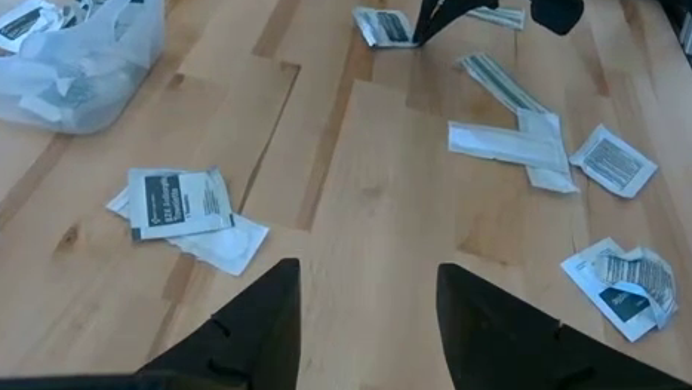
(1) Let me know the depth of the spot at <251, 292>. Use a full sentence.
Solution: The z-distance from the camera to the spot at <251, 292> is 3.4 inches.
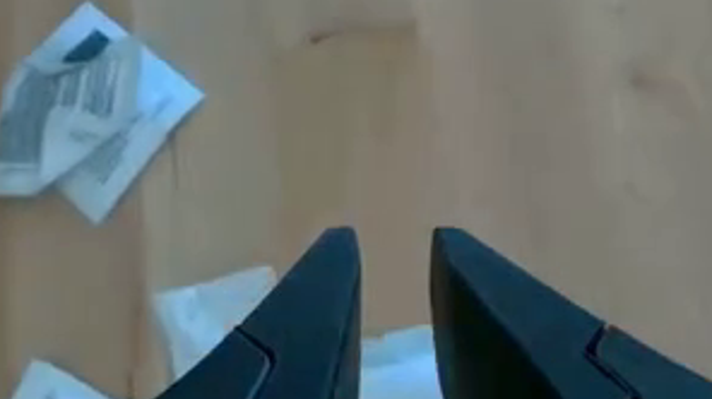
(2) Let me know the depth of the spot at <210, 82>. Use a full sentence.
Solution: The z-distance from the camera to the spot at <210, 82> is 9.2 inches.
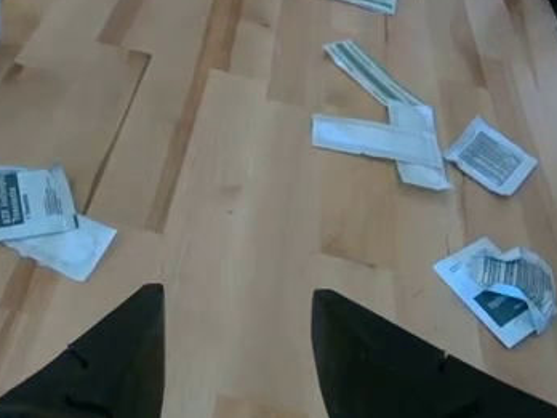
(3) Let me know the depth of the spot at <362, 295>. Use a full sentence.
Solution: The z-distance from the camera to the spot at <362, 295> is 11.4 inches.
